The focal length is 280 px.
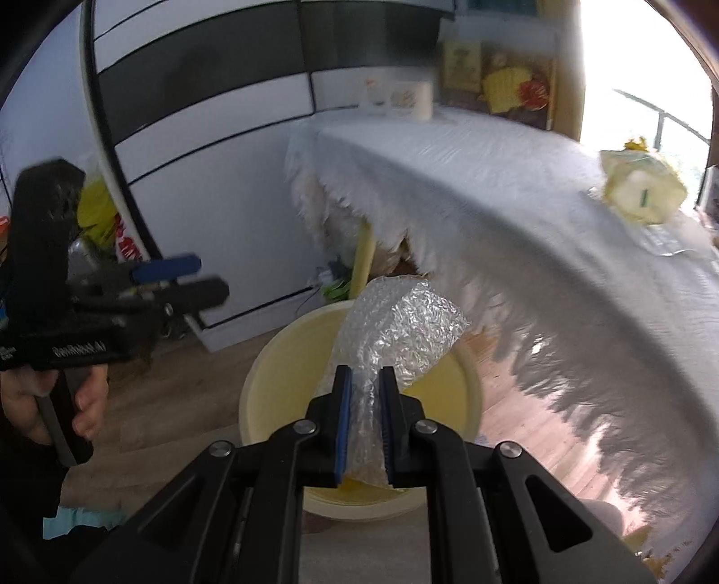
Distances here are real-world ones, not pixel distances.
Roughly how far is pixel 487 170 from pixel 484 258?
0.112 meters

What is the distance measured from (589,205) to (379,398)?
0.862 feet

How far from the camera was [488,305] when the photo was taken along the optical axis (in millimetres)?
212

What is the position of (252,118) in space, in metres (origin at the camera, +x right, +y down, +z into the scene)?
(-0.282, -0.467, 0.551)

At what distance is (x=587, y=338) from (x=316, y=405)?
15.9 centimetres

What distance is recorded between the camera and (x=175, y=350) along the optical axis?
1.017 metres

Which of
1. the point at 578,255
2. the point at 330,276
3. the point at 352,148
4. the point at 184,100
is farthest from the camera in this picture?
the point at 330,276

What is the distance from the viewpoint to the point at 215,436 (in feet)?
2.473

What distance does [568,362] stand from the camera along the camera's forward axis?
0.144m

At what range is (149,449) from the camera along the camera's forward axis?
0.697 metres

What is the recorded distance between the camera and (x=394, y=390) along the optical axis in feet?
0.330

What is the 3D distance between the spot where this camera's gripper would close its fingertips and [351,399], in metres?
0.029

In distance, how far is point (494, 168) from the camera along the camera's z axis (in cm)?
24.3

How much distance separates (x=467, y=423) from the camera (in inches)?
7.89

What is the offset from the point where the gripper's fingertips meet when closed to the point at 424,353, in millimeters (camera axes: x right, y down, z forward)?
(31, -10, 7)

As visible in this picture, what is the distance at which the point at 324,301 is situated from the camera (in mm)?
877

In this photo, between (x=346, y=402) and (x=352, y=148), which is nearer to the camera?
(x=346, y=402)

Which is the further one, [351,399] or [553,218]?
[553,218]

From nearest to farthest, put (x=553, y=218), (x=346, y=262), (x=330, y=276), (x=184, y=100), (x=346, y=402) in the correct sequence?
(x=346, y=402), (x=553, y=218), (x=184, y=100), (x=346, y=262), (x=330, y=276)

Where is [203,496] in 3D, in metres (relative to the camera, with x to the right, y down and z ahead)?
(-0.039, 0.047, 0.046)

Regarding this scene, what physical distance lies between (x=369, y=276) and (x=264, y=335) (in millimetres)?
546

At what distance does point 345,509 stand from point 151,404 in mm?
1124

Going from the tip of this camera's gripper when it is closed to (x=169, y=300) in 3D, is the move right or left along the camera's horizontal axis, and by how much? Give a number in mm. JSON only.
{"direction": "left", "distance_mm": 100}

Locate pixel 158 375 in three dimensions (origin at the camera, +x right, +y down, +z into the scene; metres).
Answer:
(-0.892, 0.324, 0.931)

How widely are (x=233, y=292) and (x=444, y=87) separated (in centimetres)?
93.3

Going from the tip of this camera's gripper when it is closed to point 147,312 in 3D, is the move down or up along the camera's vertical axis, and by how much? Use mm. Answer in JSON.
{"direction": "up", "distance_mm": 31}

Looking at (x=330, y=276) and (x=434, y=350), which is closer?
(x=434, y=350)
